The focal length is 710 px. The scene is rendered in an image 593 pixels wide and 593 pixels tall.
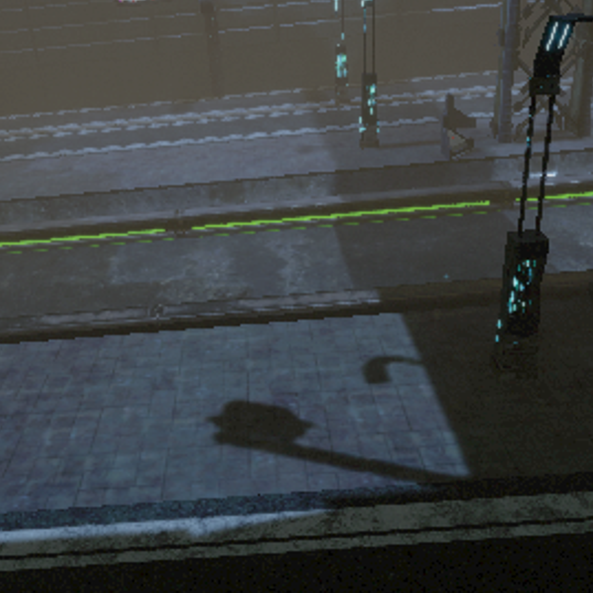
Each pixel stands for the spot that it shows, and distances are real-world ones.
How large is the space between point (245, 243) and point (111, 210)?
512 centimetres

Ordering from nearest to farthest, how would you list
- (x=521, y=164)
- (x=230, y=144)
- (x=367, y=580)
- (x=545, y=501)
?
1. (x=367, y=580)
2. (x=545, y=501)
3. (x=521, y=164)
4. (x=230, y=144)

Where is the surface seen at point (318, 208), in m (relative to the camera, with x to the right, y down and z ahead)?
(0.59, -2.66, 21.67)

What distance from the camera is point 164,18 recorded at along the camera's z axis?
34312 millimetres

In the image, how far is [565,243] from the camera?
1970 centimetres

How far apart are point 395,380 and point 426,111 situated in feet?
66.3

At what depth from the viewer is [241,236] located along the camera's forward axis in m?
21.5

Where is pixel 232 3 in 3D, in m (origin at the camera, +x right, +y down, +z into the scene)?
(-3.21, -14.10, 34.30)

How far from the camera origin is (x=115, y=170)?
25.1 metres

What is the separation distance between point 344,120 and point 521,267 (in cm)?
1948

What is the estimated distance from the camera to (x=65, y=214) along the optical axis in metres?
22.9

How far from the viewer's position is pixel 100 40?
34703 millimetres

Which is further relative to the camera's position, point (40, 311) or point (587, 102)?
point (587, 102)

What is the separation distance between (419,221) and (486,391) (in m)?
10.7

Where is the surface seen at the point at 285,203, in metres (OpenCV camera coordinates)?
(-0.42, -2.82, 21.79)

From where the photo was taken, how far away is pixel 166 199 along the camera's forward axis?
23.1 meters

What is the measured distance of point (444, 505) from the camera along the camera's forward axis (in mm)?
9471

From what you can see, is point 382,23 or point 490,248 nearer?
point 490,248

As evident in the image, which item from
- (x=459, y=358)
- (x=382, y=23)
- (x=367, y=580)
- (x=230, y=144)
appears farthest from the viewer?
(x=382, y=23)

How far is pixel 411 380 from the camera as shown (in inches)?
479

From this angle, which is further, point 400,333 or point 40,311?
point 40,311

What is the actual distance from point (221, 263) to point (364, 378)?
28.0 ft

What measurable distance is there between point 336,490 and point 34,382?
6211mm
